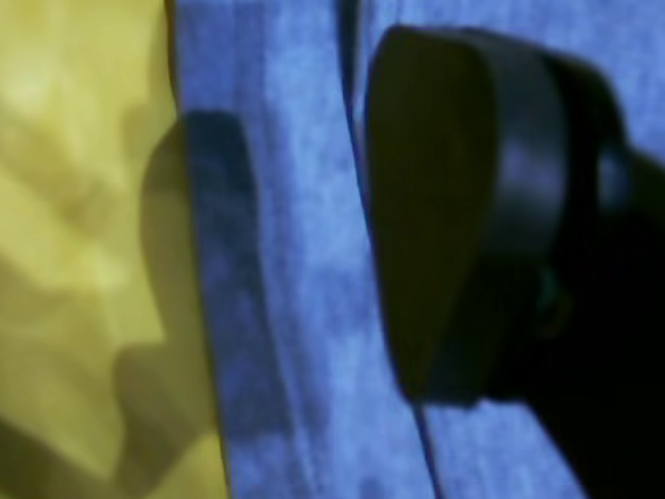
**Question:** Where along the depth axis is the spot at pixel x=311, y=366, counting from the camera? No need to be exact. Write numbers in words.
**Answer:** one hundred sixty-six millimetres

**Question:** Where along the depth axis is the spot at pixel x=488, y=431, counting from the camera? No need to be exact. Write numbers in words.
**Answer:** one hundred seventy-nine millimetres

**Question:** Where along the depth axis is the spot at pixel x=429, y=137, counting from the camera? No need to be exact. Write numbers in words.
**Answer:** eighty-seven millimetres

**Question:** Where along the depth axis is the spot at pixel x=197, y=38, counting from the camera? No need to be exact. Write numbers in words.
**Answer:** one hundred sixty-one millimetres

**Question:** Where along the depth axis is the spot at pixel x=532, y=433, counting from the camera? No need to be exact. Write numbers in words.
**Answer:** one hundred eighty-two millimetres

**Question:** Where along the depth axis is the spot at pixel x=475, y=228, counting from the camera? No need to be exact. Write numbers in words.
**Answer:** seventy-seven millimetres

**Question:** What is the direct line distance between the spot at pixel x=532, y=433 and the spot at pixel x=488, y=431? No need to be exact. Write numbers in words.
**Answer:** nine millimetres

